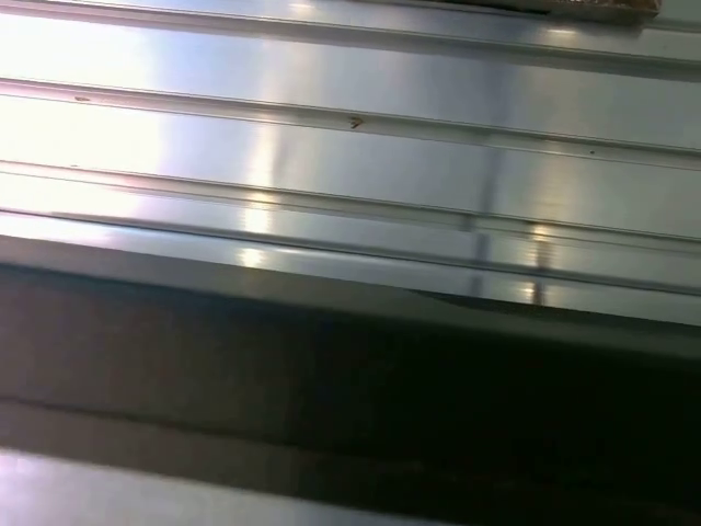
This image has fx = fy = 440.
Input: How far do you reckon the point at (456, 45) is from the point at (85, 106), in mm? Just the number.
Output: 183
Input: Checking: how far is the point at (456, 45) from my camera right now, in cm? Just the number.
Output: 20.0
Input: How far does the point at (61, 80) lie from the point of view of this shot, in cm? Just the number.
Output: 21.2
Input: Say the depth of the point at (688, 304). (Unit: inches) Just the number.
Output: 8.2
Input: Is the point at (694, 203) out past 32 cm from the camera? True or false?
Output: false
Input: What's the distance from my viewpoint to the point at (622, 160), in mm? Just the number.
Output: 202
